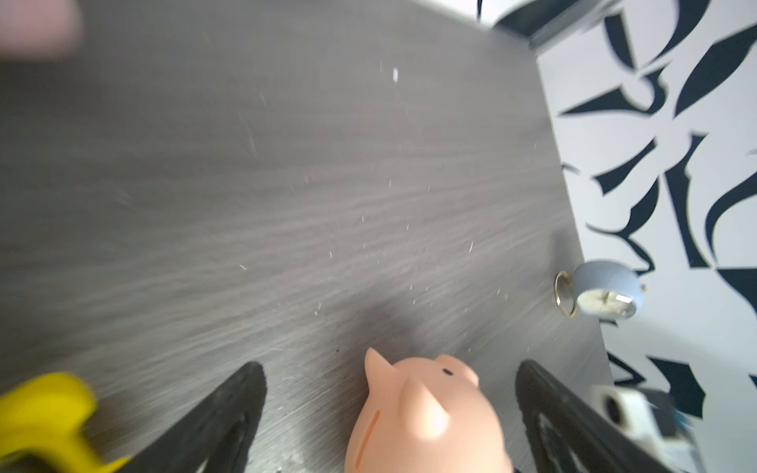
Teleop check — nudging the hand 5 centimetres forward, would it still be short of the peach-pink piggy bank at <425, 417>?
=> No
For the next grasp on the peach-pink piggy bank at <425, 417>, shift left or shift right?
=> Right
